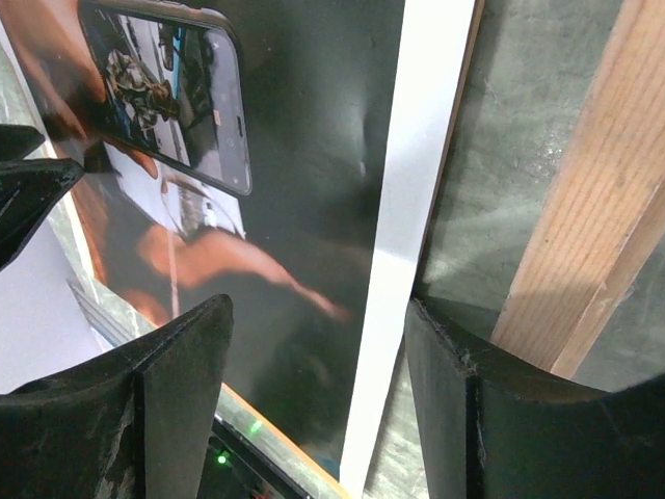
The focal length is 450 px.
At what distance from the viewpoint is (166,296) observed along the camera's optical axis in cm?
31.5

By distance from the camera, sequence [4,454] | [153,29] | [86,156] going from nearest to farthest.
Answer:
1. [4,454]
2. [153,29]
3. [86,156]

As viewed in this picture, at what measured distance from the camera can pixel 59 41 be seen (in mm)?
222

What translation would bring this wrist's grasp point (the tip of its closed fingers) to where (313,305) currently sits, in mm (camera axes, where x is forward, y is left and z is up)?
(41, 3, -5)

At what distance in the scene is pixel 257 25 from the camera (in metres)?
0.132

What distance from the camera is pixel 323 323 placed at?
0.194 meters

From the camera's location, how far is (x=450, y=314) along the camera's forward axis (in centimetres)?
14.3

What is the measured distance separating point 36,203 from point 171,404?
23.7 centimetres

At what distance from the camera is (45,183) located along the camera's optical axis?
0.271 metres

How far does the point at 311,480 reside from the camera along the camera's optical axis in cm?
32.4

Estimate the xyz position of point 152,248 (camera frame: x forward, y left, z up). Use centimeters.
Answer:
(28.4, 11.4, 0.0)

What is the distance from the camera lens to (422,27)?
9.9 cm

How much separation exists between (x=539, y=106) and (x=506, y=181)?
1.9 centimetres

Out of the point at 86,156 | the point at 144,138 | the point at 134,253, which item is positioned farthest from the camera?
the point at 134,253

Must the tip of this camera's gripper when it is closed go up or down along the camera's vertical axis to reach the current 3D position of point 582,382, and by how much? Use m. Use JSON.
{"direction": "down", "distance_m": 0.018}

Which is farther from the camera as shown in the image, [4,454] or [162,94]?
[162,94]

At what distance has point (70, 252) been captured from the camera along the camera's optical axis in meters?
0.462

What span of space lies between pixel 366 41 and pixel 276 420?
0.837ft

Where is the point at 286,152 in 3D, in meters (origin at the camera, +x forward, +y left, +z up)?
(0.152, 0.016, 0.033)

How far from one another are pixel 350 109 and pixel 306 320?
0.107 meters

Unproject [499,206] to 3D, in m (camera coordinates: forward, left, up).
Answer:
(0.112, -0.041, 0.011)

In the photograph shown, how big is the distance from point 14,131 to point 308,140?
0.258 metres

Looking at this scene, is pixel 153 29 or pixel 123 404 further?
pixel 153 29

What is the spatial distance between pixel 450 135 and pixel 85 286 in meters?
0.501

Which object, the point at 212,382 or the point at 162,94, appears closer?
the point at 212,382

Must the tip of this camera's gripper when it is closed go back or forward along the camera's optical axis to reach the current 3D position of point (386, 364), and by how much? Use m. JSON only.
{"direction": "forward", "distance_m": 0.029}

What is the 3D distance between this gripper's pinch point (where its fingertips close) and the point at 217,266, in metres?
0.101
